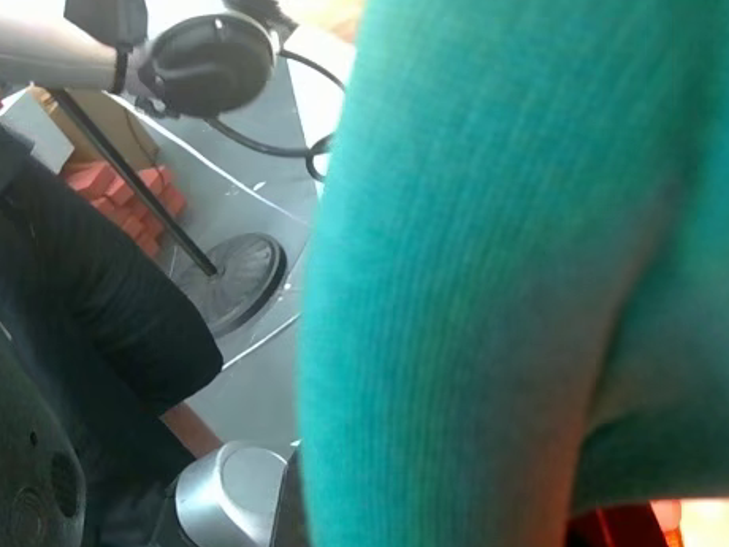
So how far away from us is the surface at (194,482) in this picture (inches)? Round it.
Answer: Roughly 16 in.
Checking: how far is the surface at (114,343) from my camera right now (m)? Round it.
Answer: 0.73 m.
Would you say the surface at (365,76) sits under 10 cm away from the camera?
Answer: yes
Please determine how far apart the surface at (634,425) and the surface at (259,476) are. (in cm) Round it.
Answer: Just about 38 cm.
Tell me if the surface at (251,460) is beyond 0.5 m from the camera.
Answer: no
